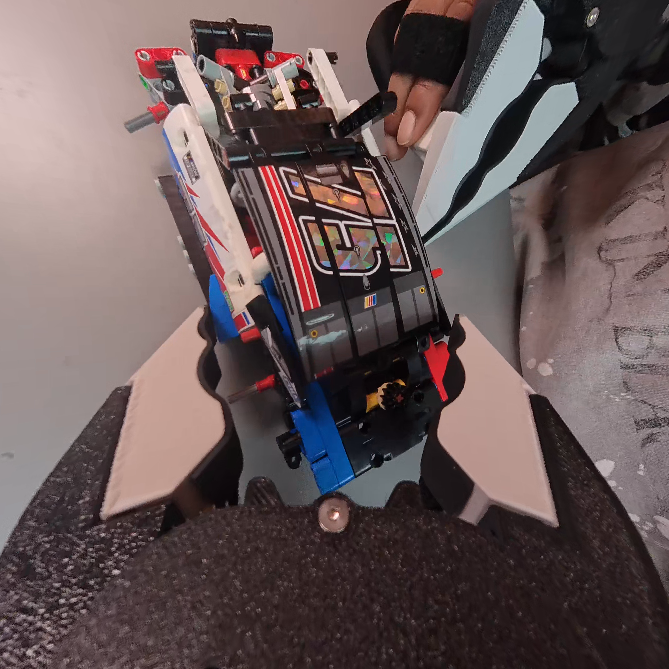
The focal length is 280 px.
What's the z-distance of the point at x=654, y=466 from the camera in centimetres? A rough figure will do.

18 cm

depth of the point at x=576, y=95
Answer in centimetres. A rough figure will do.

14 cm

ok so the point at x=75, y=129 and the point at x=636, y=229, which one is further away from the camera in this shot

the point at x=636, y=229

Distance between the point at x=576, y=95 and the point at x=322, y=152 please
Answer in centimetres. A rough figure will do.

13 cm

